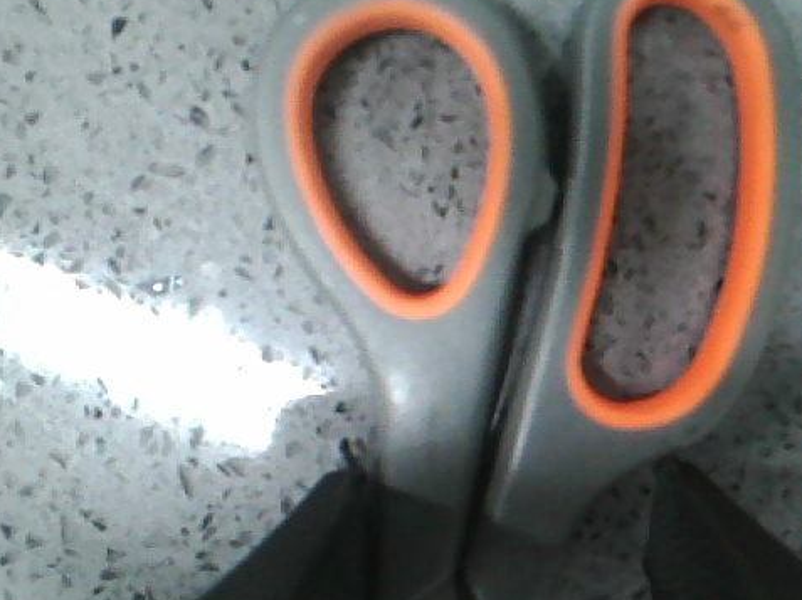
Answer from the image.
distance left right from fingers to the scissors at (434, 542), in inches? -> Left by 0.4 in
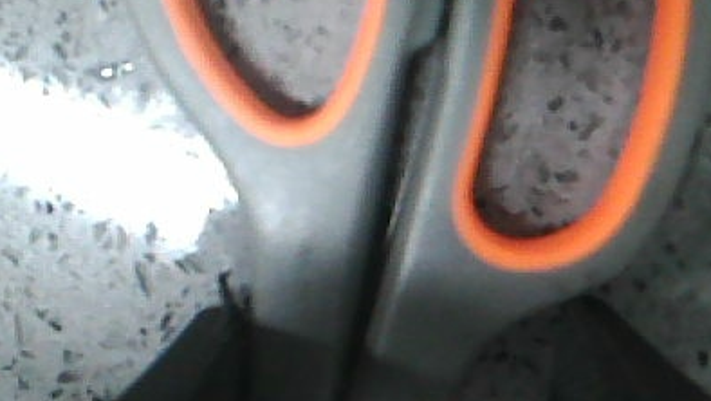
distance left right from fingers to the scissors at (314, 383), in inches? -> Left by 0.5 in
